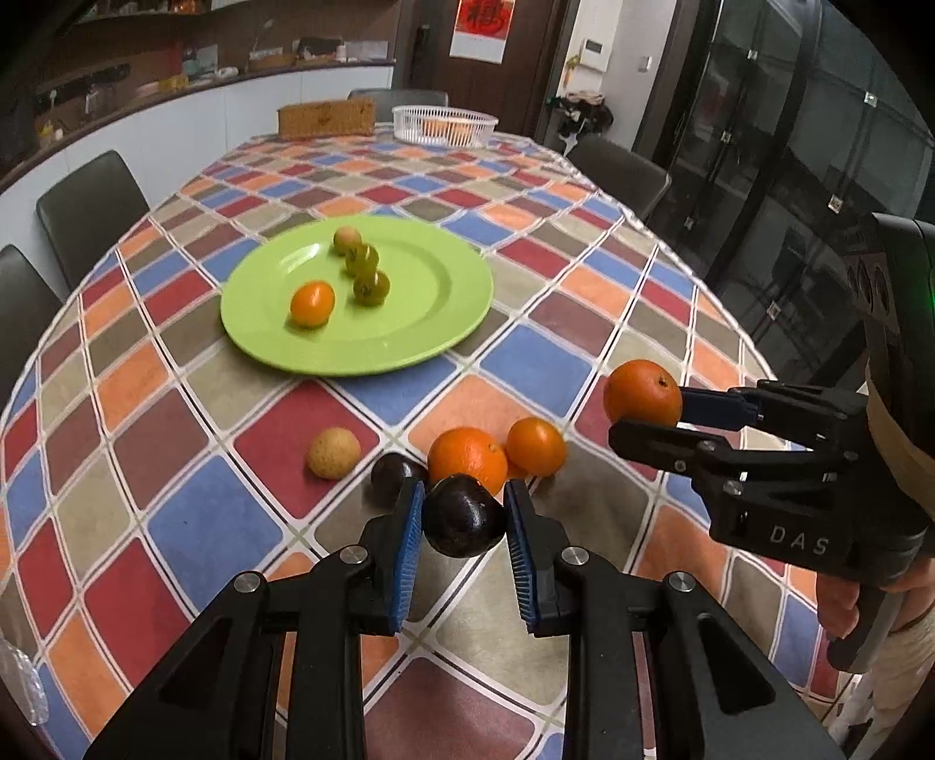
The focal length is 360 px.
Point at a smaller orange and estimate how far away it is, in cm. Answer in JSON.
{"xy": [535, 445], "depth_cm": 18.3}
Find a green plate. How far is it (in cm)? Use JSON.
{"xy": [421, 333], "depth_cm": 23.7}
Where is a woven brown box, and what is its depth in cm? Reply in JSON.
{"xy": [326, 117], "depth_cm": 63.8}
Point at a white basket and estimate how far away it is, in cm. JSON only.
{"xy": [443, 124], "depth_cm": 60.7}
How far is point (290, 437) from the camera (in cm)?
18.9
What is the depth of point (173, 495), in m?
0.15
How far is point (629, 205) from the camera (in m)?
0.58
